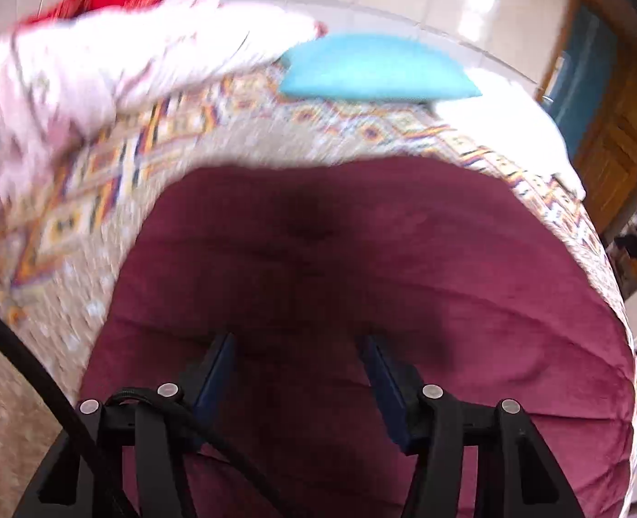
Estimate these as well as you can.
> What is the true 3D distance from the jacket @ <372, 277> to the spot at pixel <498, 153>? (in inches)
Approx. 24.4 in.
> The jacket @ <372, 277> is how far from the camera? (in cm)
Approx. 15.1 cm.
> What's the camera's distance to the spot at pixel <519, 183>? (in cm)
Approx. 47.6 cm.
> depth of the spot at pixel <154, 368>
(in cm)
Approx. 11.1 cm.
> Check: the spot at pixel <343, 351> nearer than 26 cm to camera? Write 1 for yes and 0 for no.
1
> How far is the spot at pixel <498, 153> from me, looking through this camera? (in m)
Approx. 0.539 m.
